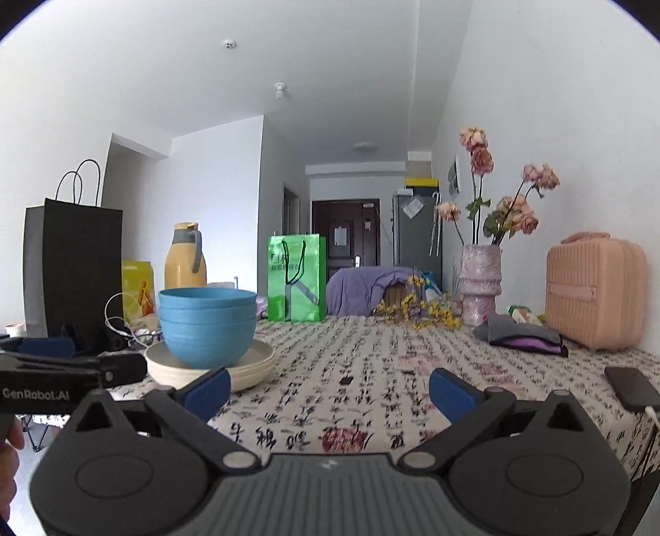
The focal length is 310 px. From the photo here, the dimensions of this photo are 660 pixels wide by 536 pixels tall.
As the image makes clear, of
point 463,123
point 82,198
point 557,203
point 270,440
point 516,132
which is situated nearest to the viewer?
point 270,440

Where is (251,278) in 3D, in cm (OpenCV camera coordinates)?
(-85.7, -21.4, 320.4)

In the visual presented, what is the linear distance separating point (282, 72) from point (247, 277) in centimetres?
213.1

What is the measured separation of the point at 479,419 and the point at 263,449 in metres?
0.26

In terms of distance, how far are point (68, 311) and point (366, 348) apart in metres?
0.63

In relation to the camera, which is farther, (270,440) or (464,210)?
(464,210)

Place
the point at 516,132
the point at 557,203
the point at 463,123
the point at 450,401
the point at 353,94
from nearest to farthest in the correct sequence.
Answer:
the point at 450,401 → the point at 557,203 → the point at 516,132 → the point at 463,123 → the point at 353,94

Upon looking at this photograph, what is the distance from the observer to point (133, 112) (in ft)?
7.97

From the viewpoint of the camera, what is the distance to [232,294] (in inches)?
18.84

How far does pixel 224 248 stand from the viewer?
10.547 ft

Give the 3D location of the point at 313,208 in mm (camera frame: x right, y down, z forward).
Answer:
(-312, -1595, 5322)

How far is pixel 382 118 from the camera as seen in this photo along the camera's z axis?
3.06 metres

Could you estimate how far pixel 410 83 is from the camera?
7.490ft

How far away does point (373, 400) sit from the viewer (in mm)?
355

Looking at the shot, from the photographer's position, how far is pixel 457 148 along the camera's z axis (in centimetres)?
223.0

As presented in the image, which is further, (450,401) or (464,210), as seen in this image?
(464,210)

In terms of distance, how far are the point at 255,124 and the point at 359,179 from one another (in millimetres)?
2447

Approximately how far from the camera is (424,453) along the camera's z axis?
2.27 inches

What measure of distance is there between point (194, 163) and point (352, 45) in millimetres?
2319

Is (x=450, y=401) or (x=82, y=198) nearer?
(x=450, y=401)

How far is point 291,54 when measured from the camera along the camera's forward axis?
193.8 centimetres

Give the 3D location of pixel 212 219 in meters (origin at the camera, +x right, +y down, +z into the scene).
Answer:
(-1.346, -0.890, 3.213)

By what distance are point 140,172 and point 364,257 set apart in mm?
3852
